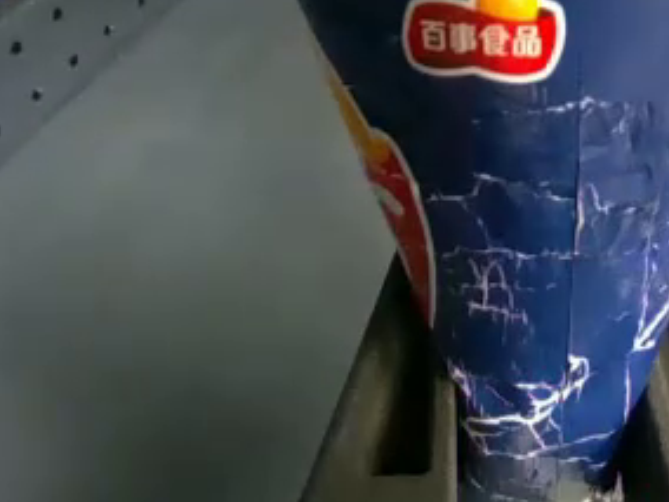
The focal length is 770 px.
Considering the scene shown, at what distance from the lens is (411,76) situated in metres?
0.062

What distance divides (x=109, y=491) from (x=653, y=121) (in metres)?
0.252

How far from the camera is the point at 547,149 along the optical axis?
0.200 feet

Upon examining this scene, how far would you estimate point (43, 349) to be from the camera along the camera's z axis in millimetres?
307

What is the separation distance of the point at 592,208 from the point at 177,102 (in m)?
0.345

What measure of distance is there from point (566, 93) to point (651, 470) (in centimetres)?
4.3

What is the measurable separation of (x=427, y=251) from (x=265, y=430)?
21.7 cm

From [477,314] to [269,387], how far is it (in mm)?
223

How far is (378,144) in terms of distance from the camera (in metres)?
0.070

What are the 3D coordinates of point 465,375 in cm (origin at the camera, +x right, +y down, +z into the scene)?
(1.4, 1.3, 8.1)

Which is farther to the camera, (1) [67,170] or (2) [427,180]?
(1) [67,170]

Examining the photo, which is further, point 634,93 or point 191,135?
point 191,135

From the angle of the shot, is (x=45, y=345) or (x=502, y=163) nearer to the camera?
(x=502, y=163)

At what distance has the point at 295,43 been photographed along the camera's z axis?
420mm

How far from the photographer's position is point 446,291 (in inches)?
2.98

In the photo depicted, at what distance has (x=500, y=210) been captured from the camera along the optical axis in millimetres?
66

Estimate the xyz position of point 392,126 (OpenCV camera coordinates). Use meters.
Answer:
(0.005, -0.011, 0.067)

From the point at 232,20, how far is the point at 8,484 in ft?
0.857

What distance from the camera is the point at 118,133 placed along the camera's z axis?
1.232 feet

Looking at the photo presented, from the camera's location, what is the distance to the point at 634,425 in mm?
83

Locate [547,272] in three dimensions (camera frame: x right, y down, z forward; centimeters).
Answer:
(1.9, 0.2, 6.9)
